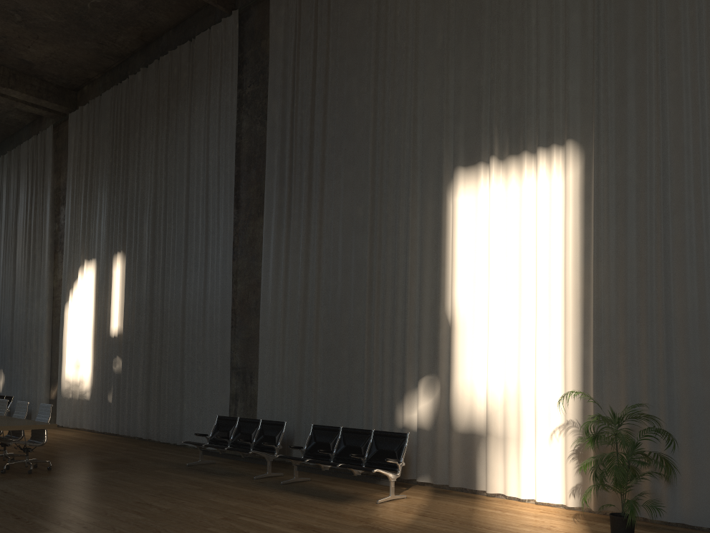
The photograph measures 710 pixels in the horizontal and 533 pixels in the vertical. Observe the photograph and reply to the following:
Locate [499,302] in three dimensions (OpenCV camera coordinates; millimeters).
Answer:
(1871, 472, 8190)

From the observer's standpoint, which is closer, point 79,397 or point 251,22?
point 251,22

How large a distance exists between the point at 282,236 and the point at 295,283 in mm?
985

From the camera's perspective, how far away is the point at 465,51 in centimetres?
916

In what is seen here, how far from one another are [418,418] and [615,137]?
14.2ft

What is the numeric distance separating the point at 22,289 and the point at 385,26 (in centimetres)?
1461

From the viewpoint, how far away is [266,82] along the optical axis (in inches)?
491

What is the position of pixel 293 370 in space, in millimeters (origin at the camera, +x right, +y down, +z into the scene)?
(-1057, 1767, 10655)

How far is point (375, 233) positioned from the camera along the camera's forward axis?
32.3 feet

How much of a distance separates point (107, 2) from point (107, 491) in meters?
10.8

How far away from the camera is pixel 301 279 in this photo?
10710mm

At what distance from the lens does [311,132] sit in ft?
36.5

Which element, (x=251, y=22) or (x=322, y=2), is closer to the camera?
(x=322, y=2)

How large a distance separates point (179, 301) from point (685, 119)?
9903 millimetres

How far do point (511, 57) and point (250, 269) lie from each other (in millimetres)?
5963

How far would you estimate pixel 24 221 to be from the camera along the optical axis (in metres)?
19.8

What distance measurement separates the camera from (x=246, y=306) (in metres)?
12.0

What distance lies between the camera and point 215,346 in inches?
482

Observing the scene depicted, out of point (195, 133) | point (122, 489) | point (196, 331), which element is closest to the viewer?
point (122, 489)

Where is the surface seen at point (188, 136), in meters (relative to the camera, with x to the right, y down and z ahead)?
(-3.50, -2.70, 13.77)

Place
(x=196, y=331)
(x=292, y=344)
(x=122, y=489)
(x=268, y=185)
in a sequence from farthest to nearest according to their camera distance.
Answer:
(x=196, y=331)
(x=268, y=185)
(x=292, y=344)
(x=122, y=489)

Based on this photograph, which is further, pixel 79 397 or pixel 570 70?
pixel 79 397

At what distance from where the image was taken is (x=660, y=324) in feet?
22.2
